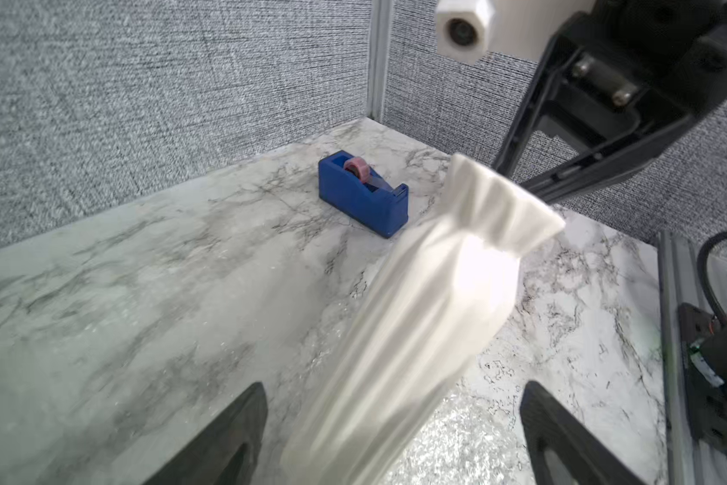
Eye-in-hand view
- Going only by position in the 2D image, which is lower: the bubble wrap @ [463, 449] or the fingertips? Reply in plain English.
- The bubble wrap @ [463, 449] is lower in the 2D image.
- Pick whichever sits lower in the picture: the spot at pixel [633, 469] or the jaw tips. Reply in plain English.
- The spot at pixel [633, 469] is lower in the picture.
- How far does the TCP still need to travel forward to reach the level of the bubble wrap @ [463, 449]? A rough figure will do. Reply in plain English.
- 8 cm forward.
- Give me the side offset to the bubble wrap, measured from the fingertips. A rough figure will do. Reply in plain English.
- About 7 cm right, I think.
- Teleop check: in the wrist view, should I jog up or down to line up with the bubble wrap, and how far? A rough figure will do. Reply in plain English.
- Offset is 19 cm down.
